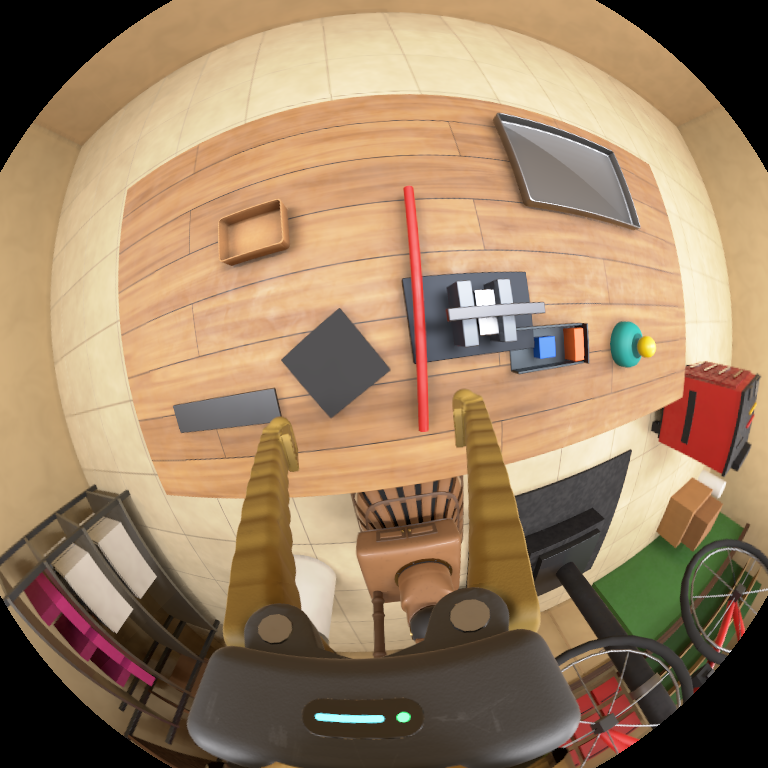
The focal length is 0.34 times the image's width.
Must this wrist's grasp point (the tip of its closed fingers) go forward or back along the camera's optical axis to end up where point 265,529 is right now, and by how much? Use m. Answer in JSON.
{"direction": "back", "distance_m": 0.147}

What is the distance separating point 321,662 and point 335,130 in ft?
2.369

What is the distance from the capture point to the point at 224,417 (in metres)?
0.496

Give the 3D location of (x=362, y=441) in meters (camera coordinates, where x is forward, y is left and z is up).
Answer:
(0.526, 0.044, -0.116)

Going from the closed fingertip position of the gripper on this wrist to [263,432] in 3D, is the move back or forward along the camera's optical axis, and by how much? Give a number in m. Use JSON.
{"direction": "back", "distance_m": 0.027}

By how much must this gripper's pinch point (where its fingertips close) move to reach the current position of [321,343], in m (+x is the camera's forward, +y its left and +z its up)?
(0.243, 0.105, 0.111)

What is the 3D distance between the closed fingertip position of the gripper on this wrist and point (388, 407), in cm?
28.4

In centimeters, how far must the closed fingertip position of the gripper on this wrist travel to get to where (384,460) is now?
32.9

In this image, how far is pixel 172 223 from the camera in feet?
1.342

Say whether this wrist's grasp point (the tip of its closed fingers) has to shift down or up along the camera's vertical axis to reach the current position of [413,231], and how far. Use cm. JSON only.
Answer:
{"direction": "up", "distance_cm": 30.7}

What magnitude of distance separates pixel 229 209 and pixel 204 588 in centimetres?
320.2

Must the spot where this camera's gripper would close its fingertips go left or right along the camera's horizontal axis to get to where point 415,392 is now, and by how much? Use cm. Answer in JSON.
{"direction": "right", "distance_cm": 7.1}

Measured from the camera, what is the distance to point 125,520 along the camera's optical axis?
132.3 centimetres

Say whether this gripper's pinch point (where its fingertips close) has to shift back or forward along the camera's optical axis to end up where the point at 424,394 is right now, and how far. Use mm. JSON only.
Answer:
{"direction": "forward", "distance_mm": 242}

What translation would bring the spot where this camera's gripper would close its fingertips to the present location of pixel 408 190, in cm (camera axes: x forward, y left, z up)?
(16.7, -5.5, 39.5)

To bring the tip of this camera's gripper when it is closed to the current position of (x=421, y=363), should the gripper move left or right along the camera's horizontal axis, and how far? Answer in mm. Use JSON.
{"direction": "right", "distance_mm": 76}

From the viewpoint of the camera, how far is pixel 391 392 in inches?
20.01

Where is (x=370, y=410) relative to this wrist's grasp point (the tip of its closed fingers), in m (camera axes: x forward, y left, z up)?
(0.283, 0.017, -0.016)

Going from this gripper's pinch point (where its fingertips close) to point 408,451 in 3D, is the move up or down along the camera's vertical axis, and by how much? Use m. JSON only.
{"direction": "down", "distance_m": 0.104}

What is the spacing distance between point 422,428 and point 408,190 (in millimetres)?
452
